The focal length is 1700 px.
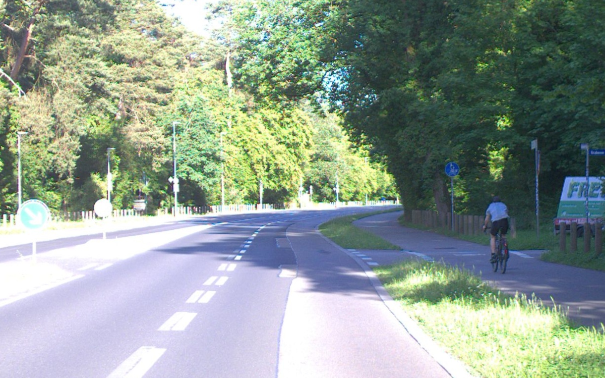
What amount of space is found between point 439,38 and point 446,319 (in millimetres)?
53786

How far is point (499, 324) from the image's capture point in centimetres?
1977

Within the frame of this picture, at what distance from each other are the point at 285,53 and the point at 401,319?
181ft

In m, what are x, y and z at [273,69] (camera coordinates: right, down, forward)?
(-1.32, -5.44, 77.83)

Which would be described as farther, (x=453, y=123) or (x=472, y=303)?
(x=453, y=123)

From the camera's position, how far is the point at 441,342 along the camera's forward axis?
1900 cm

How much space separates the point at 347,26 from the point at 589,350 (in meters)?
56.8

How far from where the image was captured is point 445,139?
247 ft

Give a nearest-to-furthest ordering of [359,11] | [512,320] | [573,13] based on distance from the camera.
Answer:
1. [512,320]
2. [573,13]
3. [359,11]

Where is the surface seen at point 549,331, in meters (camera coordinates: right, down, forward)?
(2.69, 1.54, 18.53)

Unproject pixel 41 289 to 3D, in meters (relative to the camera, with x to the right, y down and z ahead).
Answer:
(-4.35, 1.66, 28.27)

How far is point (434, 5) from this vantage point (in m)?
76.4

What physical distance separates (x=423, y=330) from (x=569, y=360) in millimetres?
5028

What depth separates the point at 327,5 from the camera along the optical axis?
77.9 meters

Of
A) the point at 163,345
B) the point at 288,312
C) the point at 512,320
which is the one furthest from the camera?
the point at 288,312

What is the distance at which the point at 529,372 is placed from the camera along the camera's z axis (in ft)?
49.1

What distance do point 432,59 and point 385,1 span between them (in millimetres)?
3409

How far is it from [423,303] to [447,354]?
802cm

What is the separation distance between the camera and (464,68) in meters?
63.5

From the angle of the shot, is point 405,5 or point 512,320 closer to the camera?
point 512,320

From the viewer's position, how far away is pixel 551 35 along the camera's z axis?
6444 cm

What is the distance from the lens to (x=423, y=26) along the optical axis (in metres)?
74.3

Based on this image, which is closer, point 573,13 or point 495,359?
point 495,359
